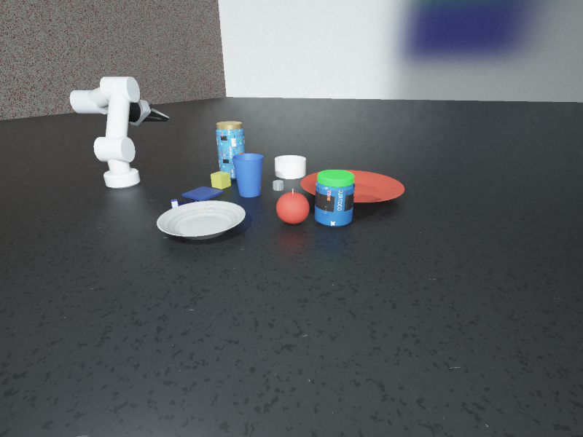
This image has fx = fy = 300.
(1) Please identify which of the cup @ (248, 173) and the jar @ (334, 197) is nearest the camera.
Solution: The jar.
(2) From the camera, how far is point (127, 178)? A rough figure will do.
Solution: It's about 79 cm away.
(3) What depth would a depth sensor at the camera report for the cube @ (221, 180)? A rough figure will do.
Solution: 77 cm or so.
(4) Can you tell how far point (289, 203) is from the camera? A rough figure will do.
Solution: Depth: 56 cm.
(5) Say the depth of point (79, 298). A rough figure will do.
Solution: About 39 cm from the camera.
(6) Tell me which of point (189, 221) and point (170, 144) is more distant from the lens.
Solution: Point (170, 144) is the more distant one.
